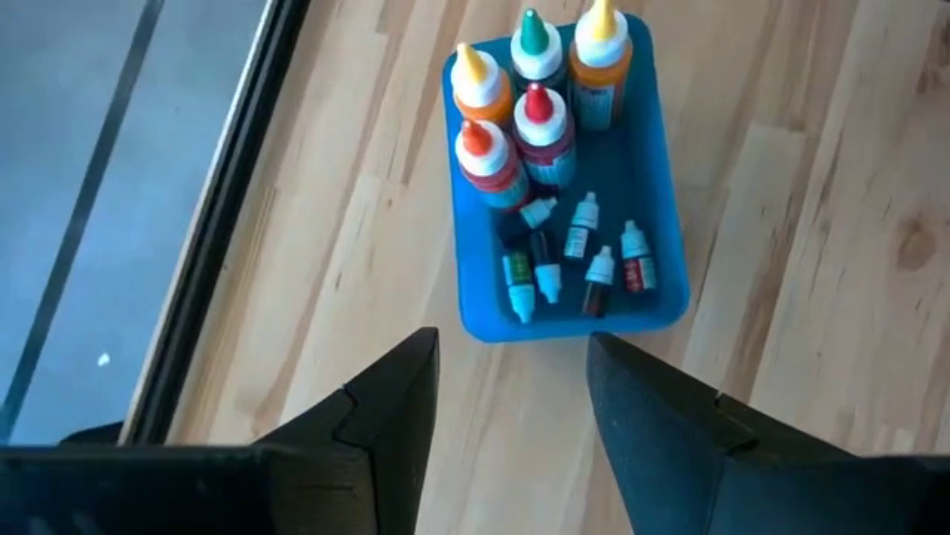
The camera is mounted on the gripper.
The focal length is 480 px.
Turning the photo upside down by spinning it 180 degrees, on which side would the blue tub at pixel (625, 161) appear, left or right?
left
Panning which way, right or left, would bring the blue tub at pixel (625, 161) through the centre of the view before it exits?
right
